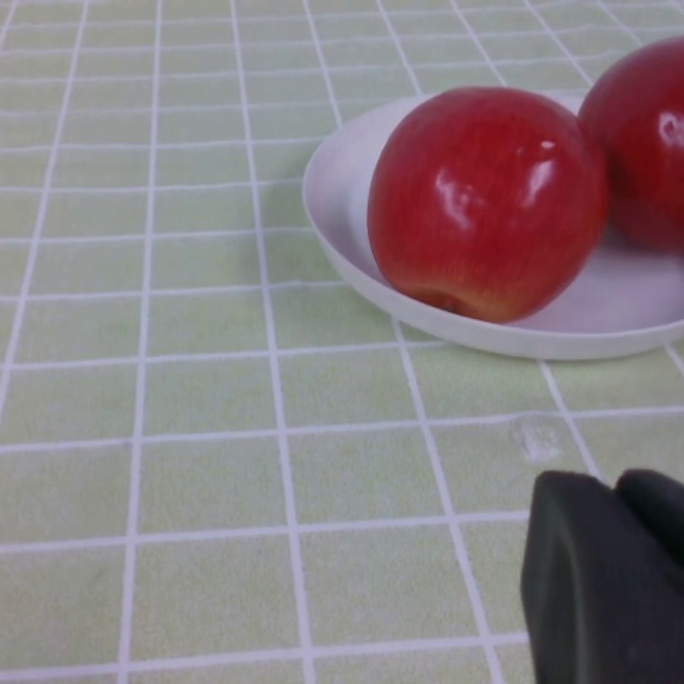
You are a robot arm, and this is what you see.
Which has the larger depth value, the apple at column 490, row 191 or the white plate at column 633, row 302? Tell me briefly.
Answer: The white plate is deeper.
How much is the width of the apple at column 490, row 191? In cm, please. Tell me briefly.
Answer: The apple at column 490, row 191: about 8.0 centimetres.
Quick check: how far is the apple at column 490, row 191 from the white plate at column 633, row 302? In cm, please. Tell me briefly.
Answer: Around 9.4 centimetres, point to point.
